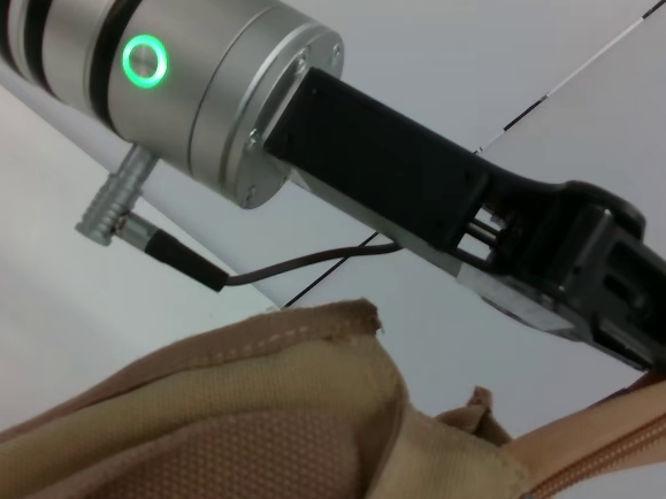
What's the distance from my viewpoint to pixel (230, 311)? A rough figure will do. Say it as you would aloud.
seventy-one centimetres

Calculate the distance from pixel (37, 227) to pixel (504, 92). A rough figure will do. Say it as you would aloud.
forty-one centimetres

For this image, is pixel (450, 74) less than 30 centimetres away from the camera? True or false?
false

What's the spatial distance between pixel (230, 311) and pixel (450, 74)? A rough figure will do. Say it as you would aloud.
thirty-one centimetres

